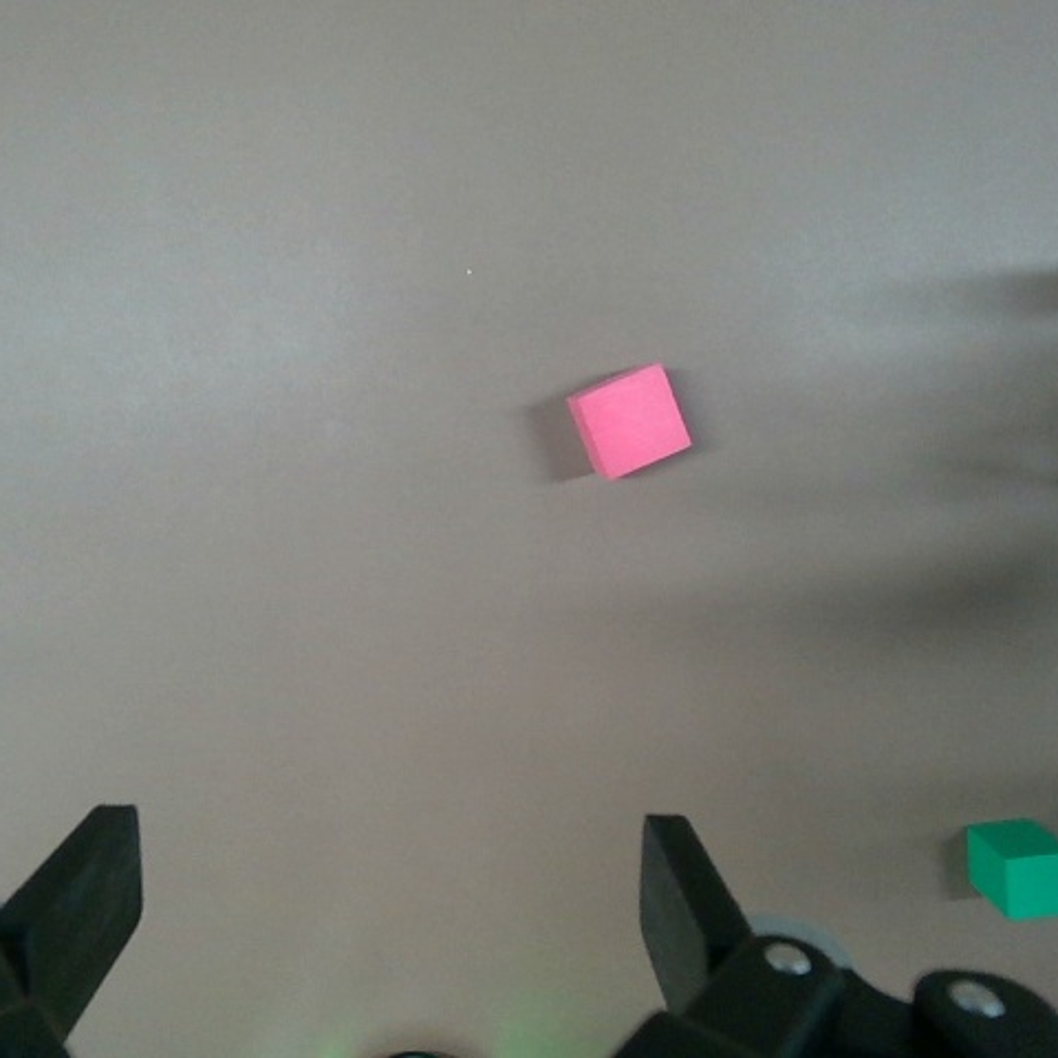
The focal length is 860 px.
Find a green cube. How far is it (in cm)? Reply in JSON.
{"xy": [1019, 865], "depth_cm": 61.8}
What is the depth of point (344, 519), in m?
0.641
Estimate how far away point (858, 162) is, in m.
0.588
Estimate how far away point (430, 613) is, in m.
0.651
